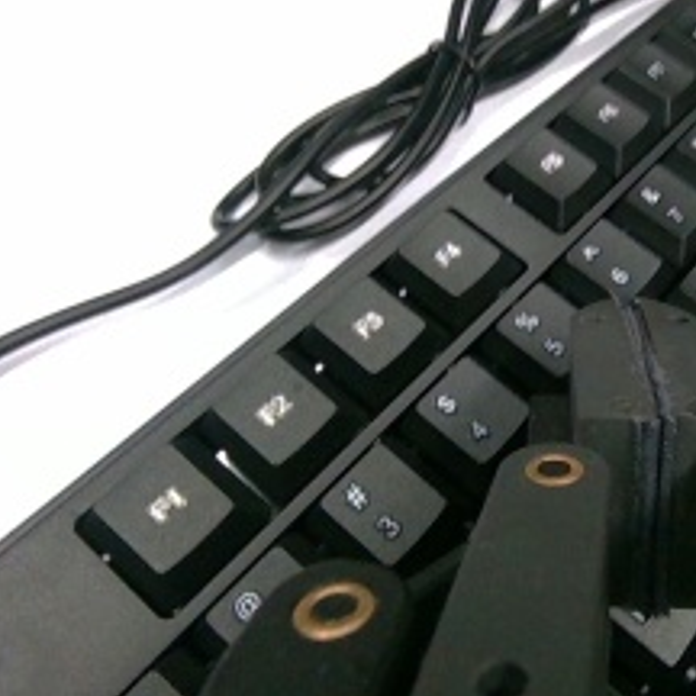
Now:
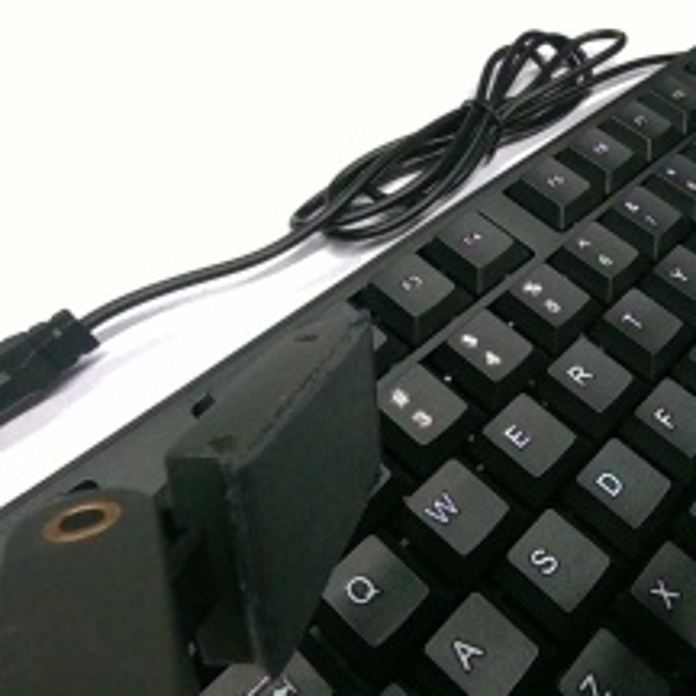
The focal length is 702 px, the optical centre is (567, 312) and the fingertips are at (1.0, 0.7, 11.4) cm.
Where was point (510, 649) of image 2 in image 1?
out of view
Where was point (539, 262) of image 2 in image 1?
[534, 279]
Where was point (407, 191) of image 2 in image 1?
[365, 172]
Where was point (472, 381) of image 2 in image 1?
[451, 461]
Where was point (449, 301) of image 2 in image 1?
[418, 345]
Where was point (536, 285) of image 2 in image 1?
[531, 317]
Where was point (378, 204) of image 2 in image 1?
[328, 192]
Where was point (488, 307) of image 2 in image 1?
[469, 352]
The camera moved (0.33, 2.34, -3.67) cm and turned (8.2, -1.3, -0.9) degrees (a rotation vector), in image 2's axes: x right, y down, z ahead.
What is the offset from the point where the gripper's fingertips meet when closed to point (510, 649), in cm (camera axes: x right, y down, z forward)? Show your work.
In image 1: out of view, so can't triangulate
Depth by eye ≈ 10.9 cm
Right of the camera = (x − centre x) × depth ÷ focal length = (510 − 567) × 10.9 ÷ 702 = -0.9 cm
Down from the camera = (y − centre y) × depth ÷ focal length = (649 − 312) × 10.9 ÷ 702 = 5.2 cm
From the fingertips = (right, down, depth) − fingertips = (-0.9, 5.2, 10.9) − (1.0, 0.7, 11.4) = (-1.9, 4.5, -0.5) cm
Between the fingers? no
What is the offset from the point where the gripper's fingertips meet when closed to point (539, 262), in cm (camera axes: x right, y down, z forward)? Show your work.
In image 1: (534, 279)
Lens distortion: small
Corrected for the turn = (534, 279) rotated by (-8.2, 1.3, 0.9) degrees = (550, 379)
Parallax in y = 379 − 262 = 117 px
Pixels from centre = 379 − 312 = 67 px
Depth = (focal length × move down − pixels from centre × move ahead) ÷ parallax = (702 × 2.34 − 67 × (-3.67)) ÷ 117 = (1642.68 − (-245.89)) ÷ 117 = 1888.57 ÷ 117 = 16.1 cm
Right of the camera = (x − centre x) × depth ÷ focal length = (539 − 567) × 16.1 ÷ 702 = -0.6 cm
Down from the camera = (y − centre y) × depth ÷ focal length = (262 − 312) × 16.1 ÷ 702 = -1.1 cm
From the fingertips = (right, down, depth) − fingertips = (-0.6, -1.1, 16.1) − (1.0, 0.7, 11.4) = (-1.6, -1.8, 4.7) cm
Between the fingers? no
